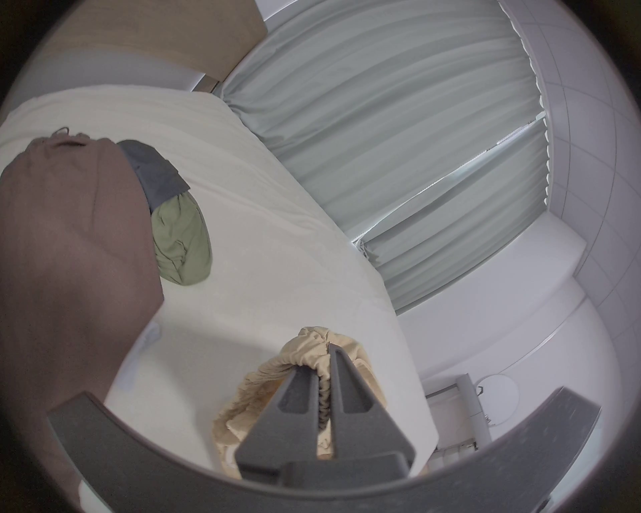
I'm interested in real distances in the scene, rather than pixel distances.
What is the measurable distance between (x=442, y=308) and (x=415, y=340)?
51.3 centimetres

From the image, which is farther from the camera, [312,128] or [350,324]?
[312,128]

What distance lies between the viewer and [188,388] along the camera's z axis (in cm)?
13.5

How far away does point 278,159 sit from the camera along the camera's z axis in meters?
0.99

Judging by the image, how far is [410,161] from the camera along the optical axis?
3.313 ft

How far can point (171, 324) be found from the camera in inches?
6.32

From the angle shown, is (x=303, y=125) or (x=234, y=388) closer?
(x=234, y=388)

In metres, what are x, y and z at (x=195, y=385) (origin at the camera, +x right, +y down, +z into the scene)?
(-0.145, 0.150, 0.144)

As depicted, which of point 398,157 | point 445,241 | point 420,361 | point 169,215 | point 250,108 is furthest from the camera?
point 420,361

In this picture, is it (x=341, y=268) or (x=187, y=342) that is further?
(x=341, y=268)

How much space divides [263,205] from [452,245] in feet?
5.92

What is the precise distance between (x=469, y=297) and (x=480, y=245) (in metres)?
0.61

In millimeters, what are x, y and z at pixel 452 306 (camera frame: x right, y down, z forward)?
(1558, 583, 1699)

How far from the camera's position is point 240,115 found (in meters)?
0.77

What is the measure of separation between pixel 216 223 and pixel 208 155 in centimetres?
24.7

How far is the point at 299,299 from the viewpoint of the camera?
40.5cm

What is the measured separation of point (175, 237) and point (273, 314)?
0.21 m

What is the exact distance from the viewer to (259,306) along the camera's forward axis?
29.6cm

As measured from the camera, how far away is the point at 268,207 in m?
0.52

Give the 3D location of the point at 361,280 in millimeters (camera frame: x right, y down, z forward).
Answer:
(233, 132, 966)

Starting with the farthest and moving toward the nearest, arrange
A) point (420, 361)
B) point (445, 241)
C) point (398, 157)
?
point (420, 361)
point (445, 241)
point (398, 157)

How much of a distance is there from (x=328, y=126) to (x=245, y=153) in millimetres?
598

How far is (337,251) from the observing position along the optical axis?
88.5cm
